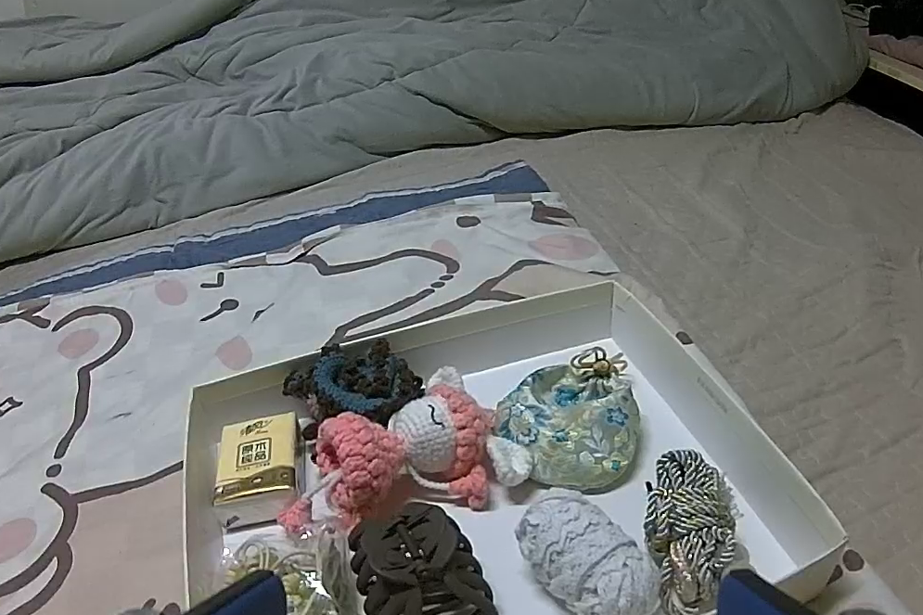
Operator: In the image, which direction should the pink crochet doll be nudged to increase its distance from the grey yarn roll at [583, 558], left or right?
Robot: Left
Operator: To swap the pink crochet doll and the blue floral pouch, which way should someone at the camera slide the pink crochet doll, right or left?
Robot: Right
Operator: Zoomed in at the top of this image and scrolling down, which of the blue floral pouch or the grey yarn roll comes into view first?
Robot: The blue floral pouch
